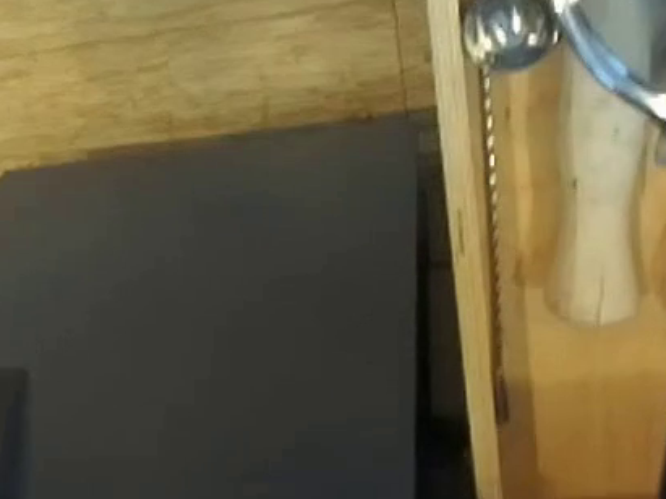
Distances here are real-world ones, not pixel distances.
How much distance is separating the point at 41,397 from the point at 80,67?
47.7 cm

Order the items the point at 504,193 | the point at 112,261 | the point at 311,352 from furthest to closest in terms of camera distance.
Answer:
the point at 112,261
the point at 311,352
the point at 504,193

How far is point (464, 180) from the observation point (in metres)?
0.546

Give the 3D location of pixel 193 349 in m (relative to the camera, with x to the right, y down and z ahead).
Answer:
(-0.090, 0.064, 0.757)

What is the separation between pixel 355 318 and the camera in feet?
2.498

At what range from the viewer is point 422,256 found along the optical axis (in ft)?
2.783

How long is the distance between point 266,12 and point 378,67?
11.3 centimetres

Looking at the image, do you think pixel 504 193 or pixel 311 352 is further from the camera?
pixel 311 352

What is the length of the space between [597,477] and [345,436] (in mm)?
130

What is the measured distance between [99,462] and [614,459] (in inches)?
10.72

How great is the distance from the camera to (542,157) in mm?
593

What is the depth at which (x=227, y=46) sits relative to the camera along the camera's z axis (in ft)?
3.628

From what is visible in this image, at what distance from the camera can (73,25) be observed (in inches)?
43.50

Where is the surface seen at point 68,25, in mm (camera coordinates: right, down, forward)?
(-250, -213, 1106)

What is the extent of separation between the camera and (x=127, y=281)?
87.9cm

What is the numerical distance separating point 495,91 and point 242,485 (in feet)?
0.758

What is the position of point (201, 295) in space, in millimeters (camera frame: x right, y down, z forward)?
(-93, 32, 831)

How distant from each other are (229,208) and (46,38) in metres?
0.287

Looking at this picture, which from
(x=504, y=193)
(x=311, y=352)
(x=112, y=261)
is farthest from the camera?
(x=112, y=261)

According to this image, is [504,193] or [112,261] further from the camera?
[112,261]

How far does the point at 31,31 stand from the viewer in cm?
111.1

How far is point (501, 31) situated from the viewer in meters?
0.545
